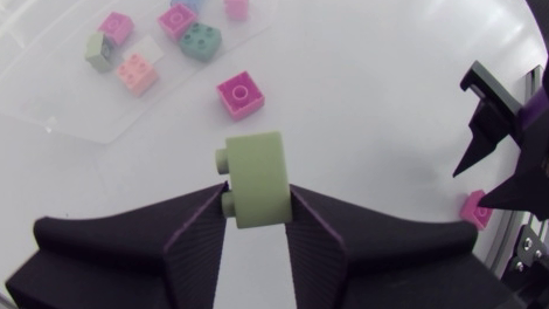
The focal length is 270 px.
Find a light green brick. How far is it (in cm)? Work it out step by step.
Pixel: (257, 177)
Edge pixels: (247, 134), (259, 226)
Span in the image = √((259 - 247)² + (226 - 134)²) = 93 px
Actual span ≈ 3.3 cm
Distance from the camera = focal length · actual span / span in the image = 270 · 3.3 / 93 = 9.6 cm
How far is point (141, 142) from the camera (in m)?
0.237
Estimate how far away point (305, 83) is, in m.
0.255
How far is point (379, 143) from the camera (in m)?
0.234
